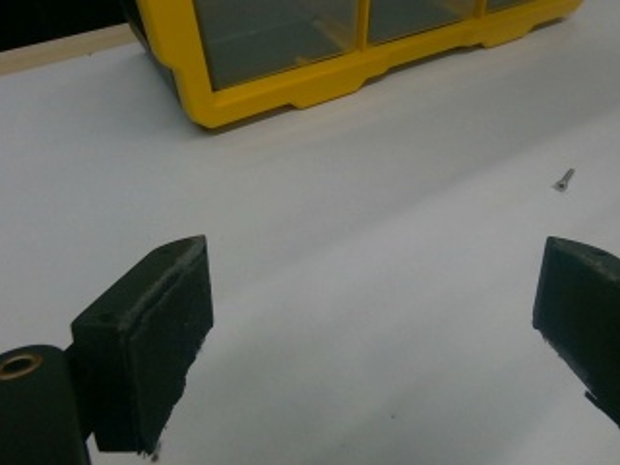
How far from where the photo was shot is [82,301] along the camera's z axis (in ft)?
0.697

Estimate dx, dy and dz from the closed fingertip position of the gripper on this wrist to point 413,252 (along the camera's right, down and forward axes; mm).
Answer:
(40, 4, 114)

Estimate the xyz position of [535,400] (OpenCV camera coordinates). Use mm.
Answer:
(96, 72, 173)

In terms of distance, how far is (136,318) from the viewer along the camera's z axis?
6.9 centimetres

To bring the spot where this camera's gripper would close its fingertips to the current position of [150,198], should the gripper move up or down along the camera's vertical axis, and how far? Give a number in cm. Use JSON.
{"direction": "up", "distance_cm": 2.8}

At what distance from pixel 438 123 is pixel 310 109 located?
3.72 inches

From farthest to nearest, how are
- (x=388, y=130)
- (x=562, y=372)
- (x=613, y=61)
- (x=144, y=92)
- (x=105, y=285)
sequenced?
(x=613, y=61)
(x=144, y=92)
(x=388, y=130)
(x=105, y=285)
(x=562, y=372)

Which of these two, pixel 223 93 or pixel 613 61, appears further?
pixel 613 61

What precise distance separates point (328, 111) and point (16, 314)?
0.225 meters

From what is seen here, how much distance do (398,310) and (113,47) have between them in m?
0.341

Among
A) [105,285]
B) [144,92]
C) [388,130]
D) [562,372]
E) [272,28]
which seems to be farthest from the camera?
[144,92]

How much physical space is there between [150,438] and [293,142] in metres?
0.238

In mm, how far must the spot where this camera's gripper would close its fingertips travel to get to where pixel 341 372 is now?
90

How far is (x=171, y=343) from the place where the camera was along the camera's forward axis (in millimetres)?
79

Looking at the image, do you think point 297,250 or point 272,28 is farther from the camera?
point 272,28

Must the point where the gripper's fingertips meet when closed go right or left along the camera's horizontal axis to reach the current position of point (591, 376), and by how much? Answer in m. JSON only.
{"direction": "right", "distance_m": 0.039}

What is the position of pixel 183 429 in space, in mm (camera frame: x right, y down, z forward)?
(-51, 79, 172)

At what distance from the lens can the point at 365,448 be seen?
6.47 inches

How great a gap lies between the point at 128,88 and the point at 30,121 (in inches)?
2.80

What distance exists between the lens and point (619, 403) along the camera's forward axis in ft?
0.238

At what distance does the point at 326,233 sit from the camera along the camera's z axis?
0.237 metres

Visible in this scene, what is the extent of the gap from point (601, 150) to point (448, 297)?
6.96 inches

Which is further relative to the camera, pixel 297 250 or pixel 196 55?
pixel 196 55

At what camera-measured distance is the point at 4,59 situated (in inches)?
14.41

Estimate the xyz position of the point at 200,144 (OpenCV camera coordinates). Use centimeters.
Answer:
(-7.3, -5.9, 28.9)

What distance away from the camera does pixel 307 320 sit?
0.663ft

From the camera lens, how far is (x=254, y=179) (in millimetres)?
266
